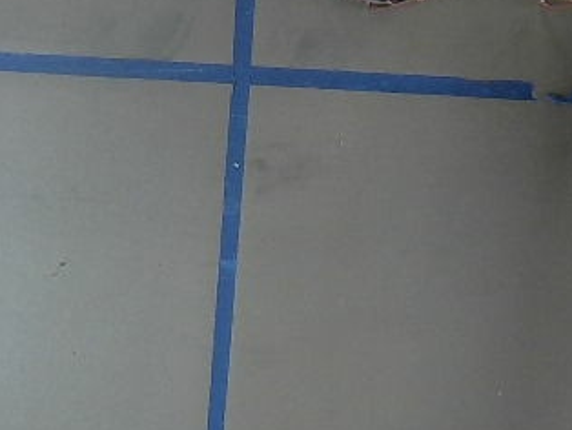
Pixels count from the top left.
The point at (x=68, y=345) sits 47.1 cm from the camera.
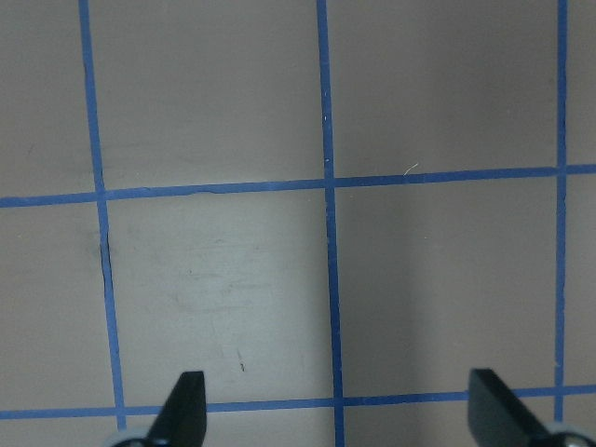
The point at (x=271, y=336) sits 46.5 cm from the camera.
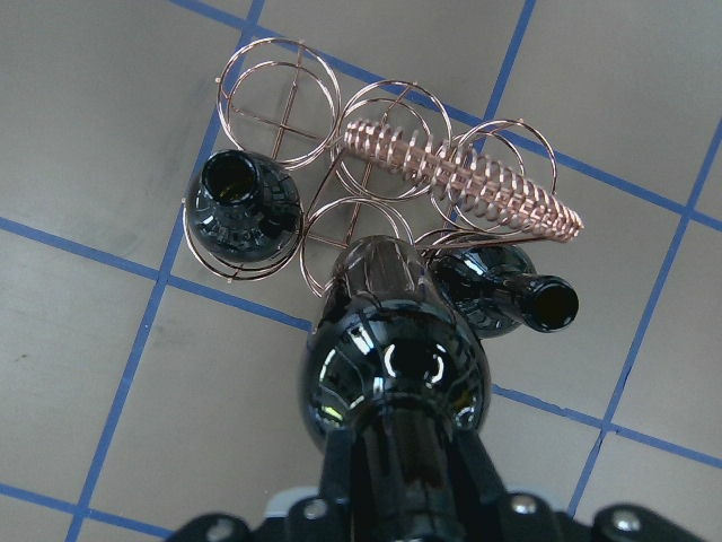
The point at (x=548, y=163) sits 51.3 cm from the camera.
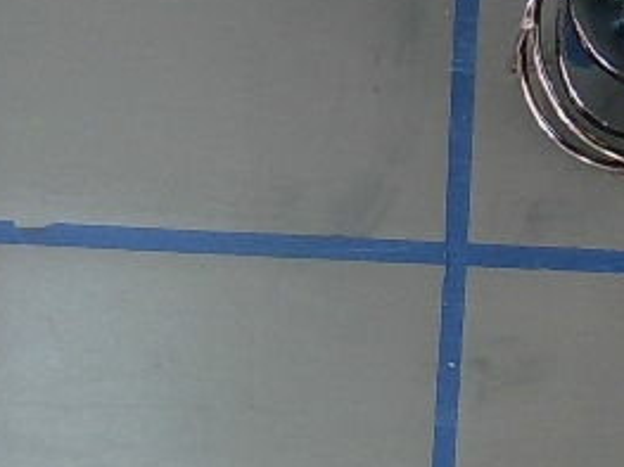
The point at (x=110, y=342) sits 48.7 cm from the camera.
